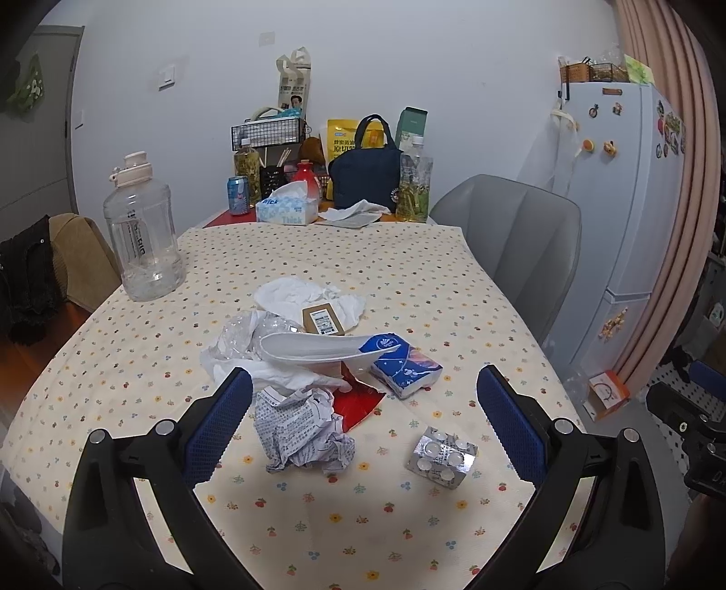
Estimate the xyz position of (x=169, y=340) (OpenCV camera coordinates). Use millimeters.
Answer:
(-237, 61, 278)

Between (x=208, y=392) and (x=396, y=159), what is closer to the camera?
(x=208, y=392)

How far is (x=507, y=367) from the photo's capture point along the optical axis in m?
0.273

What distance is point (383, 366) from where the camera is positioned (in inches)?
9.67

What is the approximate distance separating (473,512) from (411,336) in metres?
0.206

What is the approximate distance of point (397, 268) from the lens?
469mm

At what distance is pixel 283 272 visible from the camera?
43.9cm

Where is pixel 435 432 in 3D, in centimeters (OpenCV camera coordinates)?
(5.2, 10.2, 17.7)

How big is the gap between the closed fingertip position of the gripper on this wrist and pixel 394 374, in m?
0.115

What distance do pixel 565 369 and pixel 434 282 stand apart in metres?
0.937

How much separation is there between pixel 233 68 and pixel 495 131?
1129 millimetres

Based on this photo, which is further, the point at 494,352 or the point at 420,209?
the point at 420,209

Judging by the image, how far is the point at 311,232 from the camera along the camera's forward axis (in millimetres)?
608

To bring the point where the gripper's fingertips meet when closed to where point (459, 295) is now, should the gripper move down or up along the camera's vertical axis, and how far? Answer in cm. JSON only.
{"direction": "up", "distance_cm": 2.8}

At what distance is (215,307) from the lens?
13.58 inches

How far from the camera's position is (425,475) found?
166 millimetres

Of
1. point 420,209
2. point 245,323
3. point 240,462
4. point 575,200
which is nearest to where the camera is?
point 240,462

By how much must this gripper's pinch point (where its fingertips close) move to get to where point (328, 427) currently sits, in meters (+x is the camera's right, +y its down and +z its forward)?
(-0.020, 0.046, 0.020)

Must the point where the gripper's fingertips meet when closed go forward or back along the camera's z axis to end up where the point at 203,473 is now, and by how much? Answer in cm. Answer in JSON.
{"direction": "back", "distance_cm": 7.0}

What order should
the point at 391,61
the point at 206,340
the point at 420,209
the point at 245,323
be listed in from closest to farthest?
1. the point at 245,323
2. the point at 206,340
3. the point at 420,209
4. the point at 391,61

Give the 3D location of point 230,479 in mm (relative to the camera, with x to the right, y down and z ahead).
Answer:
(-98, 140, 155)

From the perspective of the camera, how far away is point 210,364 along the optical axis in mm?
226

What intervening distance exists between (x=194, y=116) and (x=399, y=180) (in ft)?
3.060

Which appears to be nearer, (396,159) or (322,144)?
(396,159)

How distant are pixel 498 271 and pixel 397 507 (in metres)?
0.714

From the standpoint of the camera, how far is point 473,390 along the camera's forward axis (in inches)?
9.69

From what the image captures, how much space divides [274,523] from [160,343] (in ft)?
0.823
